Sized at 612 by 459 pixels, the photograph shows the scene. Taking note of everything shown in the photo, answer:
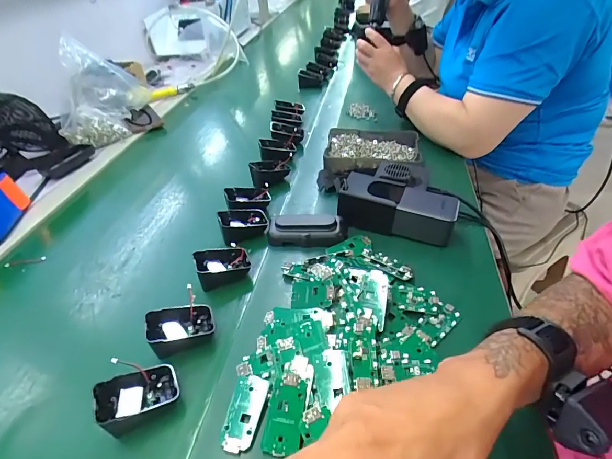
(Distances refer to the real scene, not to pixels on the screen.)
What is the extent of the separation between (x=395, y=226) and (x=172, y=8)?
139.2 centimetres

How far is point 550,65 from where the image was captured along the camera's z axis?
0.597 metres

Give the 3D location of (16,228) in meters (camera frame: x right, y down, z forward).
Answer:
(-0.486, -0.001, 0.619)

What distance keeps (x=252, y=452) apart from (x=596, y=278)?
0.335 metres

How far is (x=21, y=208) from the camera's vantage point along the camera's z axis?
2.055 feet

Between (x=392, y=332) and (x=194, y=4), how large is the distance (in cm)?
150.0

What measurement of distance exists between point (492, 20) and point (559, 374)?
62.1cm

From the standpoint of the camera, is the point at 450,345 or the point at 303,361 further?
the point at 450,345

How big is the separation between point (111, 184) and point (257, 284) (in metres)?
0.538

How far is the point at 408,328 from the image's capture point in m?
0.390

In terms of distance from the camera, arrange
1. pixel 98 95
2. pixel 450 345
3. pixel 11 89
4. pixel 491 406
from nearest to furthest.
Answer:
pixel 491 406 → pixel 450 345 → pixel 98 95 → pixel 11 89

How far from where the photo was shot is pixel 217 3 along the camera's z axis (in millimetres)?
1437

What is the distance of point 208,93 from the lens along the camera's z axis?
111.6cm

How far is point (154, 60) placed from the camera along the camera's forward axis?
1.444 m

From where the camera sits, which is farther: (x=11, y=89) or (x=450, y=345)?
(x=11, y=89)

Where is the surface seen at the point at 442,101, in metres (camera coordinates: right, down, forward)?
(0.259, -0.243, 0.700)

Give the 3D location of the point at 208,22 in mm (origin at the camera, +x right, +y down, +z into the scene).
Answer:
(-310, -661, 1178)

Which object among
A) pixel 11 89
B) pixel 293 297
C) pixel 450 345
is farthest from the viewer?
pixel 11 89

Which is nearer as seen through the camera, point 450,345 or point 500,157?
point 450,345

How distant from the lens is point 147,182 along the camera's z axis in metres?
0.876

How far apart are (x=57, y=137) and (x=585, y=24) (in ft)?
3.374

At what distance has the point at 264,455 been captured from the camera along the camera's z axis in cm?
30.6

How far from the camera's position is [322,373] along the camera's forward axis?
1.108 feet
